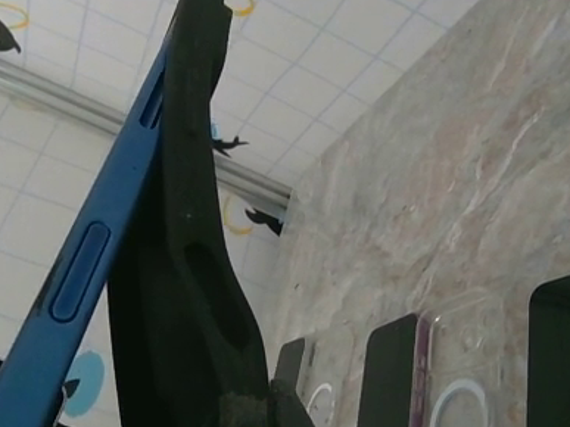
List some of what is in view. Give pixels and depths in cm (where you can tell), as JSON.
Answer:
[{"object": "clear ringed case", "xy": [460, 421]}, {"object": "phone", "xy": [67, 290], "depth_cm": 8.8}]

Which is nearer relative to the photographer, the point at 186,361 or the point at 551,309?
the point at 186,361

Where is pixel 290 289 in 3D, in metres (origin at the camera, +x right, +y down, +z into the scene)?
(0.006, 0.094, 0.727)

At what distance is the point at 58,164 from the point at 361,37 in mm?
473

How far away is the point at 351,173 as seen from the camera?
69.8 cm

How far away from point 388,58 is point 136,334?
628 mm

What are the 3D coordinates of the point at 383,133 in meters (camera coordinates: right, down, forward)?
(0.110, -0.090, 0.653)

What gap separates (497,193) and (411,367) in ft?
0.446

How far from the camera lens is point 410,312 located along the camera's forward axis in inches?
18.00

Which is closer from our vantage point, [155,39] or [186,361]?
[186,361]

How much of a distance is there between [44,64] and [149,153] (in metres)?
0.804

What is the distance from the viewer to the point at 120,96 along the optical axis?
2.767 feet

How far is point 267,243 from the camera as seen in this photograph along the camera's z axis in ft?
3.068

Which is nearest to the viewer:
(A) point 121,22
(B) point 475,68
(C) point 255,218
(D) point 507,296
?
(D) point 507,296

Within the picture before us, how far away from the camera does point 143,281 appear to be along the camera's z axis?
100 millimetres

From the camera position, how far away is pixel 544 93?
41.2cm

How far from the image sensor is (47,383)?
8.1cm

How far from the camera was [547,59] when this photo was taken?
1.394 feet
